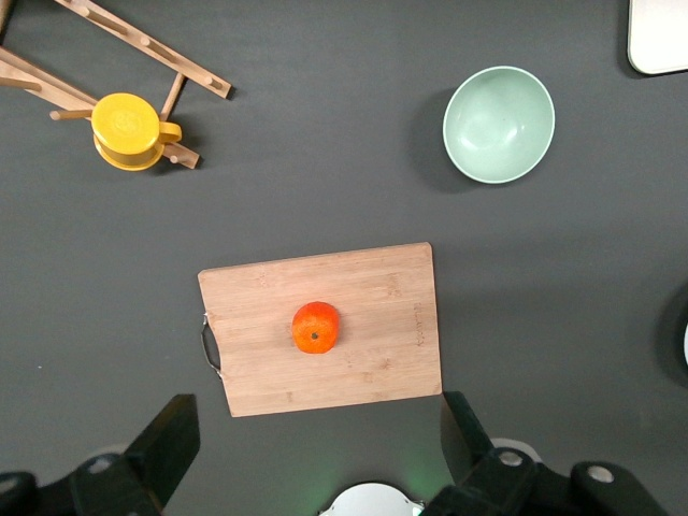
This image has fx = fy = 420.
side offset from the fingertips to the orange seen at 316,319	Left: 31 mm
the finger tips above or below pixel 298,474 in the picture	Above
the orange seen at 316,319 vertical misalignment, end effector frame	Down: 47 mm
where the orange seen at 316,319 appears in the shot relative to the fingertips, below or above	Above
